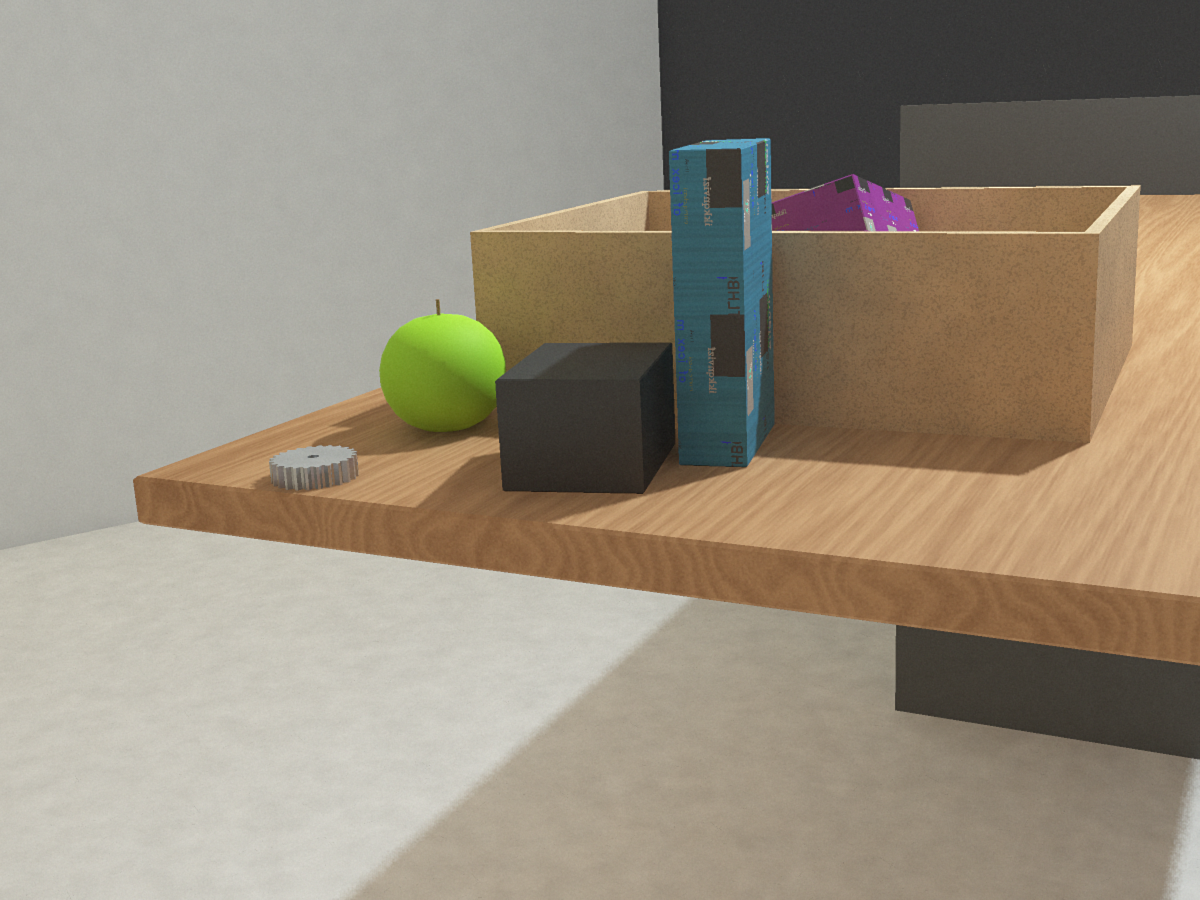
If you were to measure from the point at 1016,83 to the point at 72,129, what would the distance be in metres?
2.411

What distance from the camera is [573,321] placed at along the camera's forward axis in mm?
924

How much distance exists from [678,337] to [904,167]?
1659mm

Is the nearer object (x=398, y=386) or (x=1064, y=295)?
(x=1064, y=295)

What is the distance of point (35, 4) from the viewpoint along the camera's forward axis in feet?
11.639

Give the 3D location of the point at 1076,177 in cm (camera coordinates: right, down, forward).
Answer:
(75.0, -42.9, 220.4)

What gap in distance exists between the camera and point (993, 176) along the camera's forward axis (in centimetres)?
226.0

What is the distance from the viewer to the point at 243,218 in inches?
155.49

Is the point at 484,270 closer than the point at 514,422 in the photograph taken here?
No

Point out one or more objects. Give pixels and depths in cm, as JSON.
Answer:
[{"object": "gear", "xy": [313, 467], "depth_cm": 78.5}]

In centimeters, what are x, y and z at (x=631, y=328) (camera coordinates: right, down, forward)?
(2.0, -7.9, 90.8)

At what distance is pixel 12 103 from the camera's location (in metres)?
3.562

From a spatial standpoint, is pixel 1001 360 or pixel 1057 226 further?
pixel 1057 226

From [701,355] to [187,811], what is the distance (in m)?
1.847

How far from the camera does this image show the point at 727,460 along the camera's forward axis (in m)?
0.791

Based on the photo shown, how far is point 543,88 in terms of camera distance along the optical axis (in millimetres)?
4401

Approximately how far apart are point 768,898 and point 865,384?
4.431ft

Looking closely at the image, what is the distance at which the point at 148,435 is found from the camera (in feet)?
12.852
